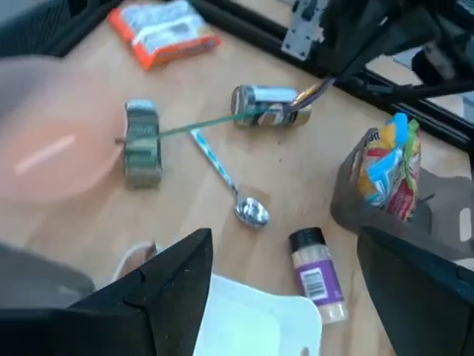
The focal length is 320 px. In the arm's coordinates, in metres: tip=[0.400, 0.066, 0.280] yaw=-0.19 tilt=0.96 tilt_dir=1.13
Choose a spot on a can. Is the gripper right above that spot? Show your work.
Can: pixel (254, 98)
Going straight down, the gripper lands at: (175, 336)
Offset right in the image ≈ 0.061 m
Offset up in the image ≈ 0.300 m
Image right, in the arm's axes = (cos(yaw), sin(yaw)) = (cos(-0.19), sin(-0.19)) = (0.982, -0.189)
Image up, in the arm's axes = (-sin(yaw), cos(yaw)) = (0.189, 0.982)
Move = offset right × image right + offset up × image up = 0.061 × (0.982, -0.189) + 0.300 × (0.189, 0.982) = (0.117, 0.283) m
Goal = tip + move = (0.400, 0.066) + (0.117, 0.283) = (0.517, 0.349) m
Distance to move = √(0.117² + 0.283²) = 0.306 m
Lined up (within 0.02 m)? 0.306 ≥ 0.02, so no
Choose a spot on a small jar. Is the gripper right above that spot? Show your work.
Small jar: pixel (317, 280)
Going straight down, the gripper lands at: (175, 336)
Offset right in the image ≈ 0.147 m
Offset up in the image ≈ 0.060 m
Image right, in the arm's axes = (cos(yaw), sin(yaw)) = (cos(-0.19), sin(-0.19)) = (0.982, -0.189)
Image up, in the arm's axes = (-sin(yaw), cos(yaw)) = (0.189, 0.982)
Move = offset right × image right + offset up × image up = 0.147 × (0.982, -0.189) + 0.060 × (0.189, 0.982) = (0.156, 0.031) m
Goal = tip + move = (0.400, 0.066) + (0.156, 0.031) = (0.556, 0.097) m
Distance to move = √(0.156² + 0.031²) = 0.159 m
Lined up (within 0.02 m)? 0.159 ≥ 0.02, so no
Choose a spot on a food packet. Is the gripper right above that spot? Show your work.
Food packet: pixel (403, 194)
Going straight down, the gripper lands at: (175, 336)
Offset right in the image ≈ 0.239 m
Offset up in the image ≈ 0.154 m
Image right, in the arm's axes = (cos(yaw), sin(yaw)) = (cos(-0.19), sin(-0.19)) = (0.982, -0.189)
Image up, in the arm's axes = (-sin(yaw), cos(yaw)) = (0.189, 0.982)
Move = offset right × image right + offset up × image up = 0.239 × (0.982, -0.189) + 0.154 × (0.189, 0.982) = (0.264, 0.106) m
Goal = tip + move = (0.400, 0.066) + (0.264, 0.106) = (0.664, 0.172) m
Distance to move = √(0.264² + 0.106²) = 0.284 m
Lined up (within 0.02 m)? 0.284 ≥ 0.02, so no
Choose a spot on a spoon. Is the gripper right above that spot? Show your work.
Spoon: pixel (252, 213)
Going straight down, the gripper lands at: (175, 336)
Offset right in the image ≈ 0.075 m
Offset up in the image ≈ 0.144 m
Image right, in the arm's axes = (cos(yaw), sin(yaw)) = (cos(-0.19), sin(-0.19)) = (0.982, -0.189)
Image up, in the arm's axes = (-sin(yaw), cos(yaw)) = (0.189, 0.982)
Move = offset right × image right + offset up × image up = 0.075 × (0.982, -0.189) + 0.144 × (0.189, 0.982) = (0.101, 0.127) m
Goal = tip + move = (0.400, 0.066) + (0.101, 0.127) = (0.501, 0.193) m
Distance to move = √(0.101² + 0.127²) = 0.162 m
Lined up (within 0.02 m)? 0.162 ≥ 0.02, so no
